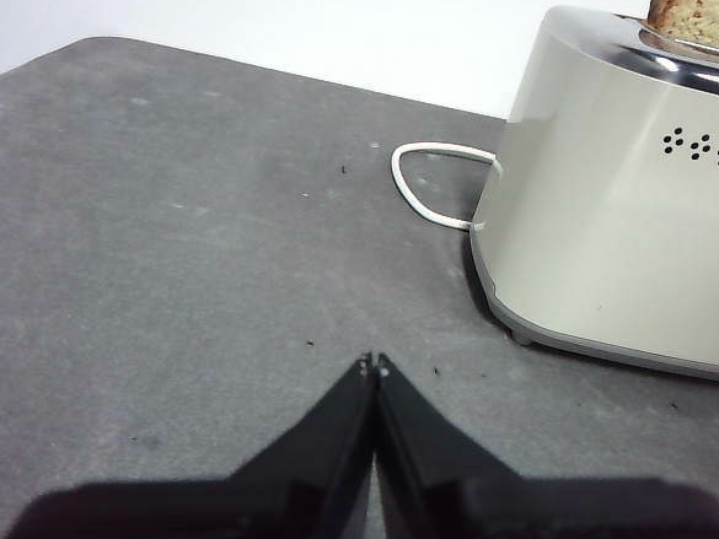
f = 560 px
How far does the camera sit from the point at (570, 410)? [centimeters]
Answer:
Around 31.0 centimeters
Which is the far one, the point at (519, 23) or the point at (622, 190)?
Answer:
The point at (519, 23)
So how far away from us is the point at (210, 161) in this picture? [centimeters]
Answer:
Around 47.5 centimeters
